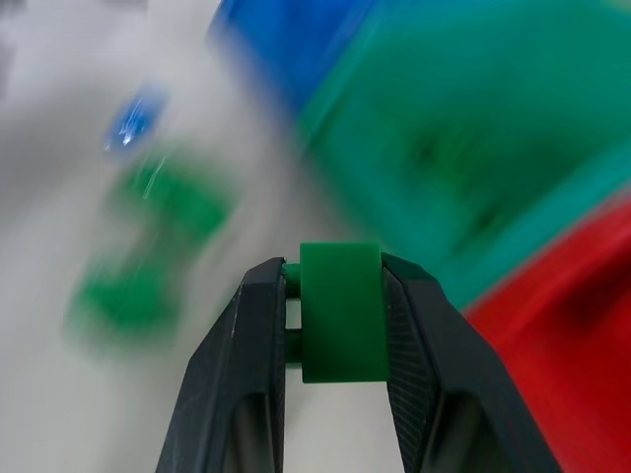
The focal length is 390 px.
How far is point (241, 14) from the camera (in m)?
0.237
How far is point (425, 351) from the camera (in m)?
0.062
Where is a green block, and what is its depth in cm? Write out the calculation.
Location: (345, 345)
Edges: (342, 243), (345, 381)
Span in the image = √((345 − 342)² + (381 − 243)²) = 138 px
Physical span ≈ 3.1 cm
Depth = focal length × physical span ÷ span in the image = 390 × 3.1 ÷ 138 = 8.8 cm
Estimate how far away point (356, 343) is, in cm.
8.5
